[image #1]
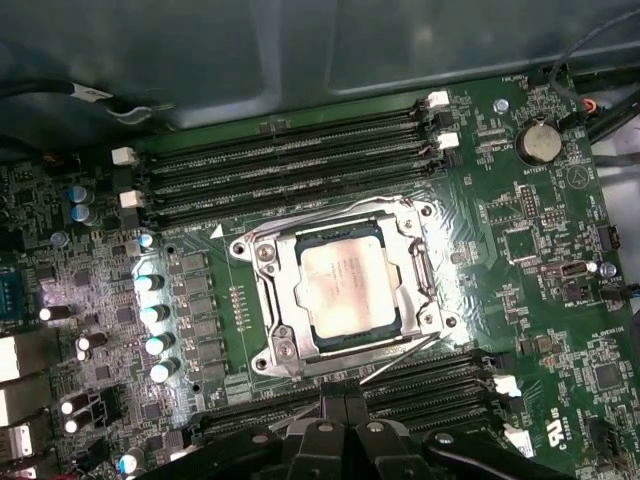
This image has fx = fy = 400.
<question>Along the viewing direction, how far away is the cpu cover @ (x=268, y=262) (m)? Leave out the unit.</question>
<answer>0.186</answer>
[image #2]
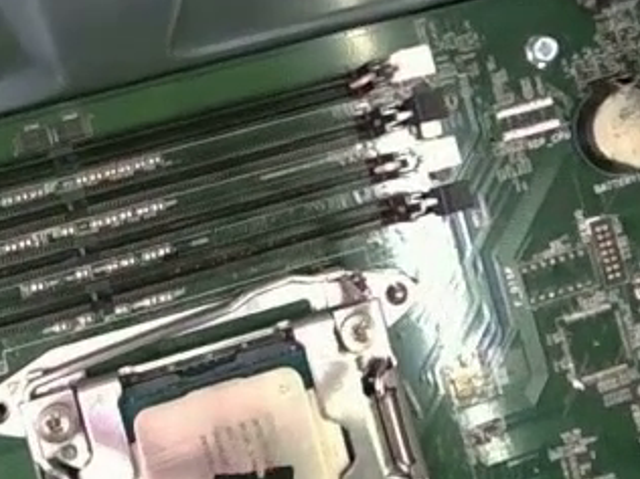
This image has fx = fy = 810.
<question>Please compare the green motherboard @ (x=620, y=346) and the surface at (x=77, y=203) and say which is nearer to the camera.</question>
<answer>surface at (x=77, y=203)</answer>
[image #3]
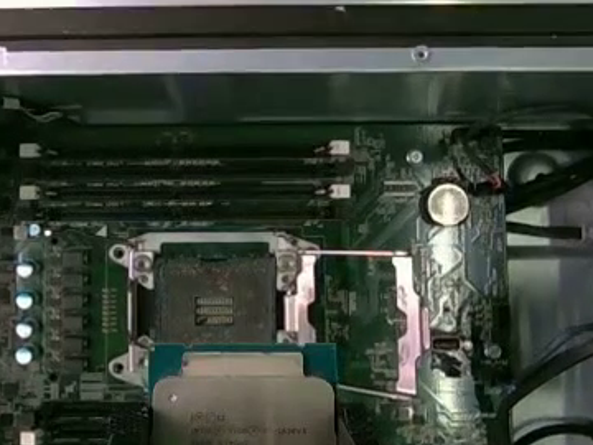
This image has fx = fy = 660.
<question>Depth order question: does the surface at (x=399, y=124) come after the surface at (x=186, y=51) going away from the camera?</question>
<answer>Yep.</answer>
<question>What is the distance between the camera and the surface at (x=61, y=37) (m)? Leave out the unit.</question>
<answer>0.167</answer>
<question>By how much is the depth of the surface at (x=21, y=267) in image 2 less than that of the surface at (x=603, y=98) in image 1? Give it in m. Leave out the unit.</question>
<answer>0.056</answer>
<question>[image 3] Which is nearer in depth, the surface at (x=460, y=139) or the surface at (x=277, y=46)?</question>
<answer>surface at (x=277, y=46)</answer>
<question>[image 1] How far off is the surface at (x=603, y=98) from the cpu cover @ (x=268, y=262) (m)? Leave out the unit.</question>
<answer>0.214</answer>
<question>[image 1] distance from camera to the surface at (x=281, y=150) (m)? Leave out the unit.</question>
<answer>0.192</answer>
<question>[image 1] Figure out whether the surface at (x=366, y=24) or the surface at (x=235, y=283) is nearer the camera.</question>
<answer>surface at (x=366, y=24)</answer>
